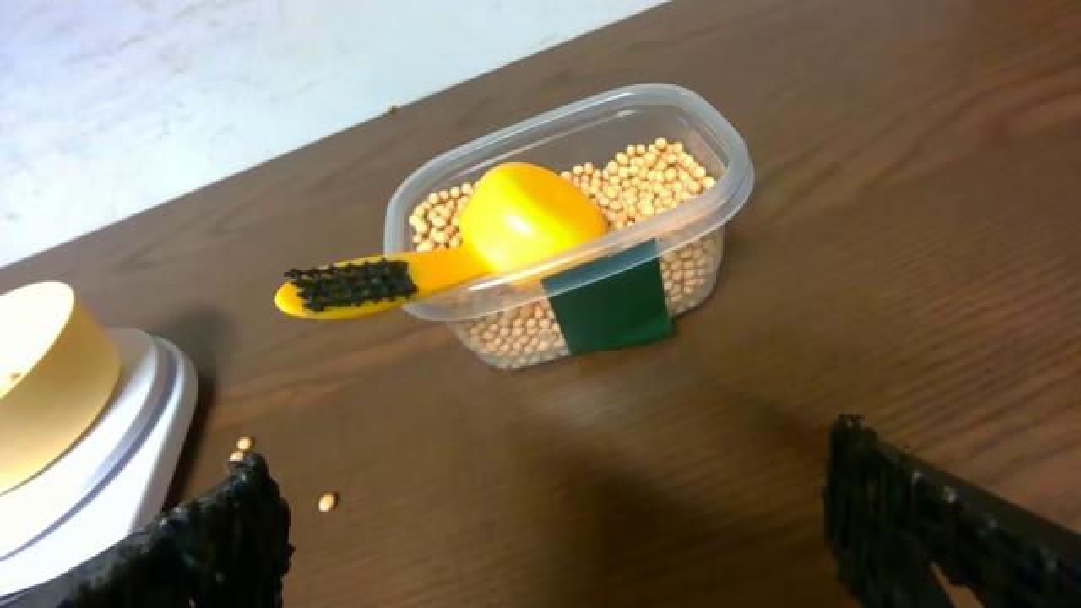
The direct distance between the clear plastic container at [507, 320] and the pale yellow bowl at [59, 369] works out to 21.8 cm.
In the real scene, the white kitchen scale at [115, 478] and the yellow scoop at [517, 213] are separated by 23.8 cm, point to point.
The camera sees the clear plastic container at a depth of 22.9 cm.
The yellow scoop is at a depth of 21.9 cm.
